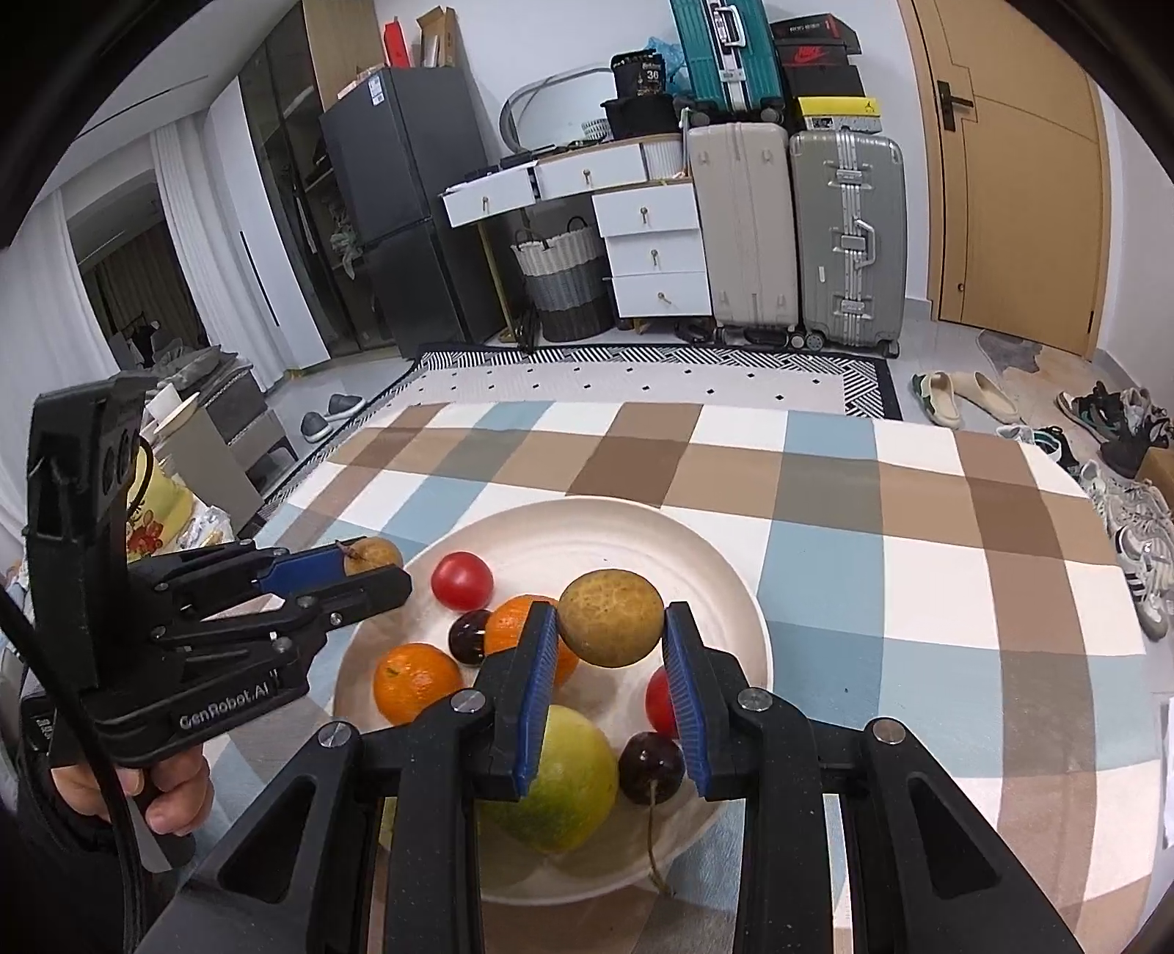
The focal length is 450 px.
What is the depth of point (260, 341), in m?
2.80
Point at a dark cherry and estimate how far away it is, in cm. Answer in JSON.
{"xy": [467, 634], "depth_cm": 21.5}
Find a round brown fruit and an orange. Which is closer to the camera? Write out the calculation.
Round brown fruit: at (609, 614), depth: about 11.7 cm
Orange: at (413, 677), depth: about 18.8 cm
Depths: 11.7 < 18.8
Closer: round brown fruit
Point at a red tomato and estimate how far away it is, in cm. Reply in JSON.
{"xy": [462, 581], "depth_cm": 24.1}
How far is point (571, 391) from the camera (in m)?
1.54
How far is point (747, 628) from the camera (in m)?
0.20
